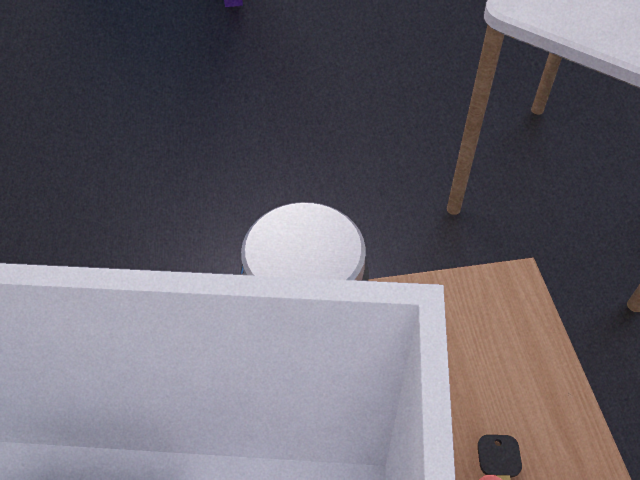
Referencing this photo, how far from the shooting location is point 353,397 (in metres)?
0.286

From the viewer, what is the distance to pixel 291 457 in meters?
0.353

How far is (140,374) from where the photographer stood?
0.282 meters

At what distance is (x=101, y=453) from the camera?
360mm

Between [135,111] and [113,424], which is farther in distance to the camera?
[135,111]

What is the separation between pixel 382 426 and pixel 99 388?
0.441 feet

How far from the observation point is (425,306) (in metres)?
0.221

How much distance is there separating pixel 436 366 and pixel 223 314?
0.080m

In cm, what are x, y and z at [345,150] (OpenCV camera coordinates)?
(5.6, -19.8, 142.4)

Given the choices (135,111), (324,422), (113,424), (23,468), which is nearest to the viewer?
(324,422)

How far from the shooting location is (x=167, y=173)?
138.7 centimetres

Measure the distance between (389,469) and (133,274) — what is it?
17.3 cm

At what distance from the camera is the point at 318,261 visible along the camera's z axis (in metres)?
0.285

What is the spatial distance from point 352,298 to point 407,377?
0.049 meters

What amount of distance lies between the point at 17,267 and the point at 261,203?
1102mm

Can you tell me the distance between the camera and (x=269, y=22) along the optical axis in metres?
1.725

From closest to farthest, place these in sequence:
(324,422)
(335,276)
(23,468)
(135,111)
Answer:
(335,276) < (324,422) < (23,468) < (135,111)

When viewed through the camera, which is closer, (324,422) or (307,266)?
(307,266)

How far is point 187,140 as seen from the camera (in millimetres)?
1449

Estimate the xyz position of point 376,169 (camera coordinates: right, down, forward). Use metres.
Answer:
(0.122, -0.152, 1.388)

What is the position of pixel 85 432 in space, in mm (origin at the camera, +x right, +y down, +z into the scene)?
(-125, 103, 344)
